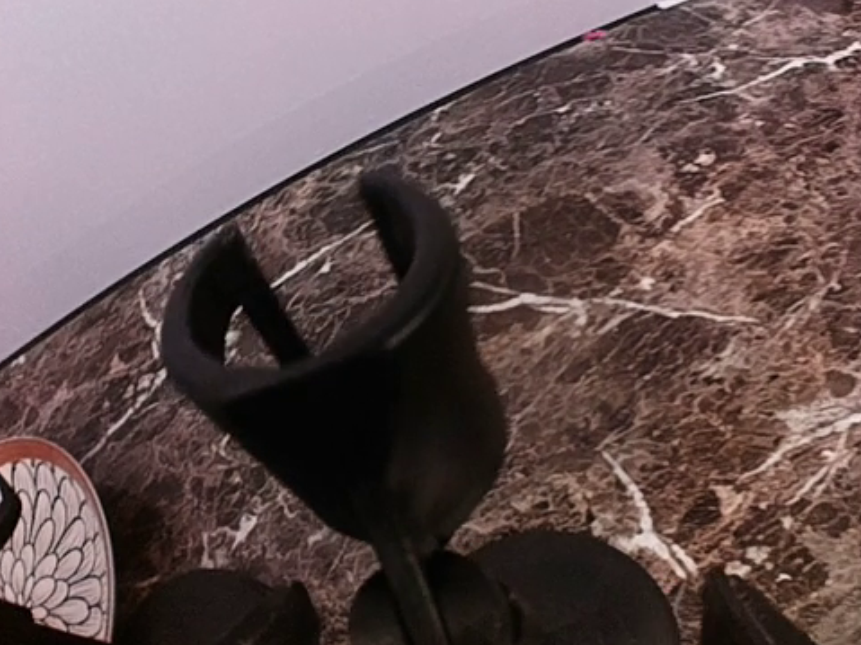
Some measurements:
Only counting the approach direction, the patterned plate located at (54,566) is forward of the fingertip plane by 115 millimeters.
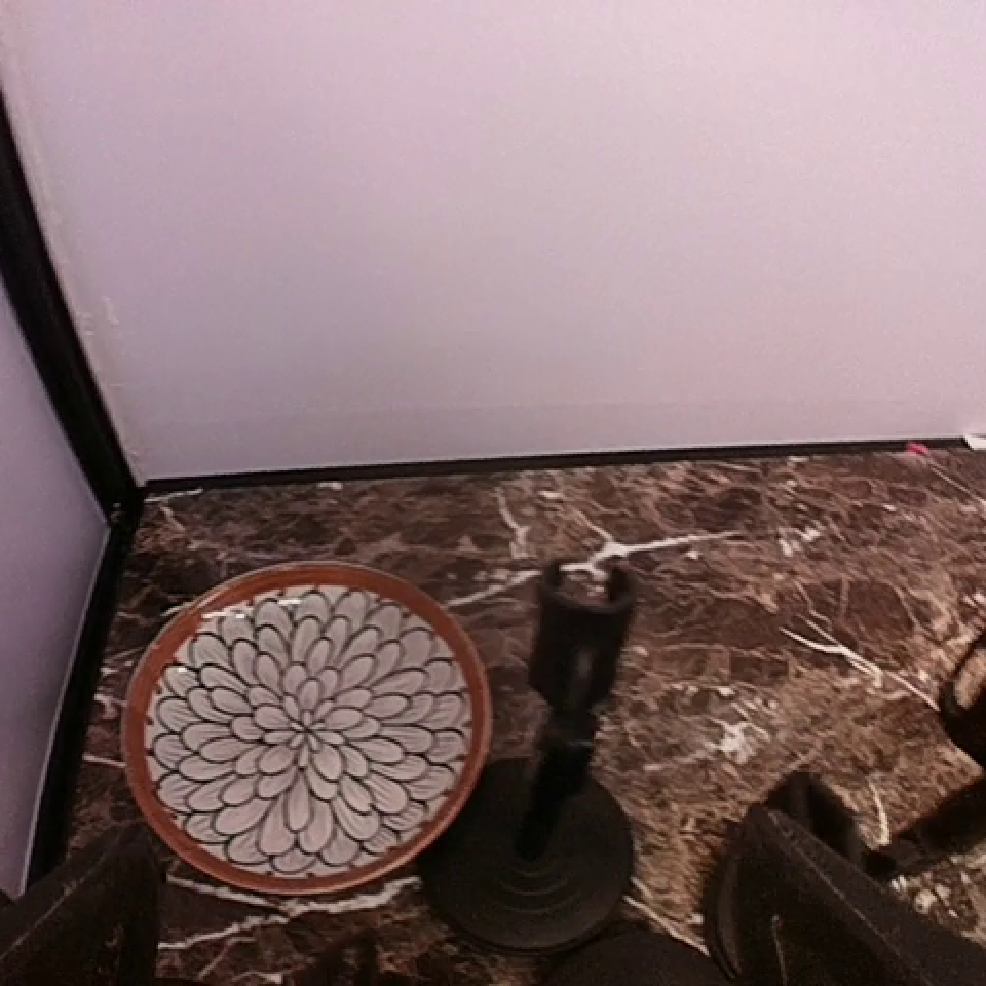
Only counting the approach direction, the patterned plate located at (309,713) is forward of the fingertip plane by 245 millimeters.
